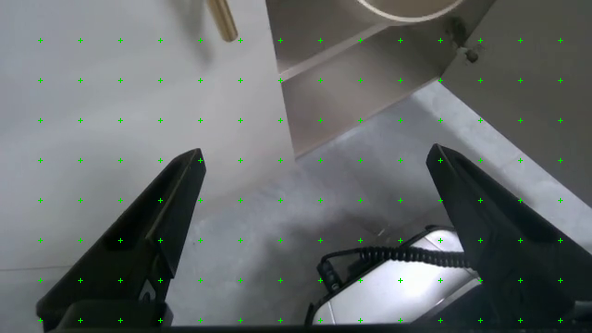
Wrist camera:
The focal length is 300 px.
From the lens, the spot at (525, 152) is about 616 millimetres away.
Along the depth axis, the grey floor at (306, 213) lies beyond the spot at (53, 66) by 532 millimetres.
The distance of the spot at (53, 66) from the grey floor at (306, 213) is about 585 millimetres.
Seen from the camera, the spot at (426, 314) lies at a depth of 442 millimetres.
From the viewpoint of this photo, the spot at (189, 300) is 667 millimetres away.
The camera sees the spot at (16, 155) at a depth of 233 millimetres.
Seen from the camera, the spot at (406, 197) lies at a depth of 725 millimetres.
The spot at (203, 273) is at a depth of 683 millimetres.
